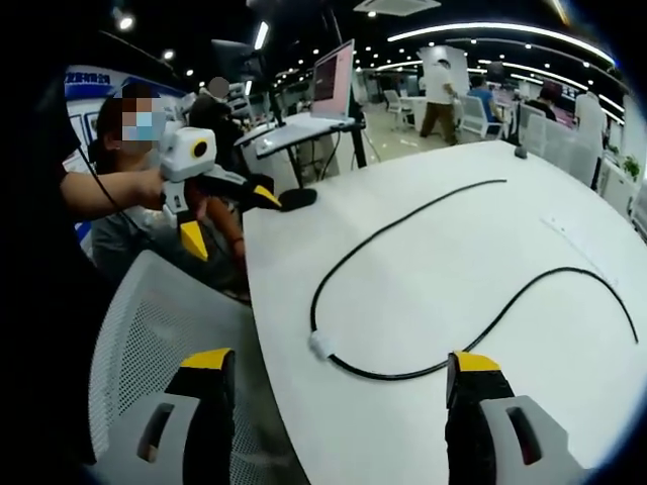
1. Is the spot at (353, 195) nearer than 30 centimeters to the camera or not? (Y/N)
N
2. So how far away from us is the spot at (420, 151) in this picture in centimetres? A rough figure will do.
roughly 272 centimeters
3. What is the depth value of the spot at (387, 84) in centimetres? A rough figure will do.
roughly 406 centimeters
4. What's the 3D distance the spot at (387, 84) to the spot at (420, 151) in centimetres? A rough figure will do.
roughly 305 centimeters
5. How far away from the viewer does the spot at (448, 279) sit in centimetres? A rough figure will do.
roughly 26 centimeters
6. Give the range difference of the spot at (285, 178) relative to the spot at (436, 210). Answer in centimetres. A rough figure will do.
roughly 125 centimeters
